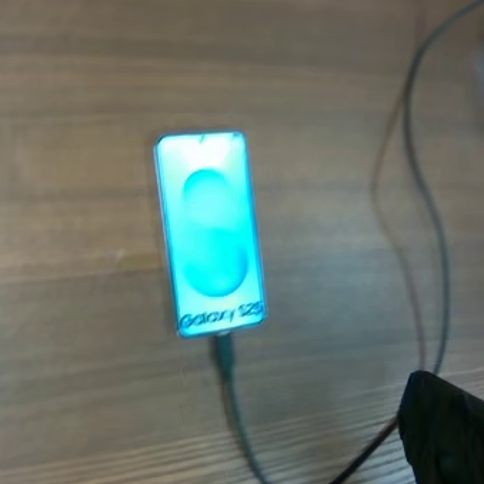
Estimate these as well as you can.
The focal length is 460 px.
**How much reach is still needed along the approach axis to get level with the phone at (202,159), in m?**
Approximately 0.257 m.

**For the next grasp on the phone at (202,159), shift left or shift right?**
Right.

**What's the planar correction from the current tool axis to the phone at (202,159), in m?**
Right by 0.017 m; down by 0.029 m.

